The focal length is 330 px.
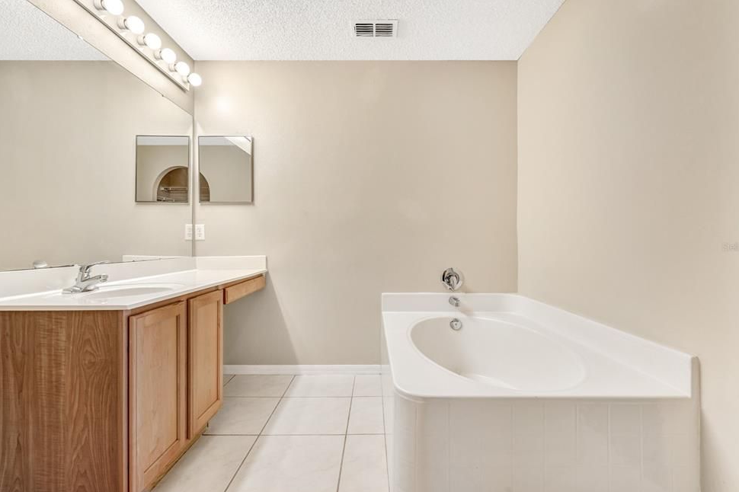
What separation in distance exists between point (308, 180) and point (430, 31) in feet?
4.00

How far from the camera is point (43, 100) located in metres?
1.38

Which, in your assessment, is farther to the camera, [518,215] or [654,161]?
[518,215]

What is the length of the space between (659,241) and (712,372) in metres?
0.43

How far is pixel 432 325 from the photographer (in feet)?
6.75

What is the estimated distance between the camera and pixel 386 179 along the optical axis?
239 centimetres

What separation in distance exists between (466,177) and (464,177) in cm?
2

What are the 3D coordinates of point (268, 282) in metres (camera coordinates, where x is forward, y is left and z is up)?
(2.42, 0.72, -0.26)

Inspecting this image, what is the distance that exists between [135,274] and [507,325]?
2.18 meters

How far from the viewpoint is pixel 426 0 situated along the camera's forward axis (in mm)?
1804

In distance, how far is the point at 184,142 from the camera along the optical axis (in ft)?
7.62

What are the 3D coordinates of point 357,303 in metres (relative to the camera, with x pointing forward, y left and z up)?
(2.41, 0.08, -0.41)

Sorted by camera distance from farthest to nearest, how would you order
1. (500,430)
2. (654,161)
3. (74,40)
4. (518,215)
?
(518,215) > (74,40) > (654,161) > (500,430)

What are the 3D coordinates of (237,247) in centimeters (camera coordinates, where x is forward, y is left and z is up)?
(242, 95, -1)

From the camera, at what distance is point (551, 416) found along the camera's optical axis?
3.16 feet

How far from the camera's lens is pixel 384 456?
1.54 meters

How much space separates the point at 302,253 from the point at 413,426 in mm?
1636

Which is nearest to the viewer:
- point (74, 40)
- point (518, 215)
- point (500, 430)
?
point (500, 430)

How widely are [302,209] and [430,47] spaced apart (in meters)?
1.39

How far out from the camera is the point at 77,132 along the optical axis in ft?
5.02

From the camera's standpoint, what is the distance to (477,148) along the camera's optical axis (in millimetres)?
2370

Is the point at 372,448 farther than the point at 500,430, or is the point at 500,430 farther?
the point at 372,448
